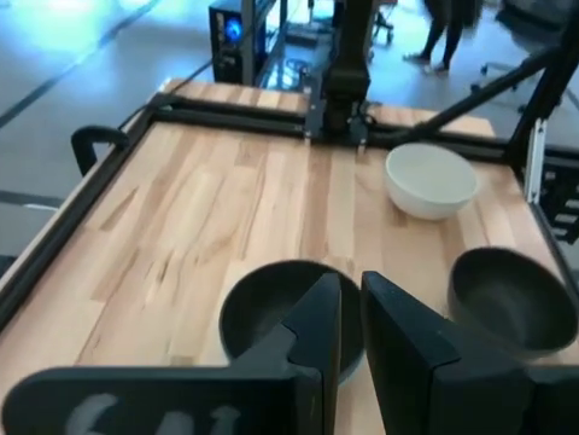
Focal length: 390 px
1. Is it left or right that the black bowl at <508, 297> needs to move in order to be horizontally centred in the image?
Left.
2. Would the robot find the white bowl at <431, 175> too wide for its fingers, which open to 2.5 in? Return a boolean.
True
3. With respect to the picture, does the black bowl at <508, 297> head down or up to reach the white bowl at <431, 175>?
Up.
4. which way would the white bowl at <431, 175> have to go, left or right, to be in the middle of the frame horizontally?
Left.
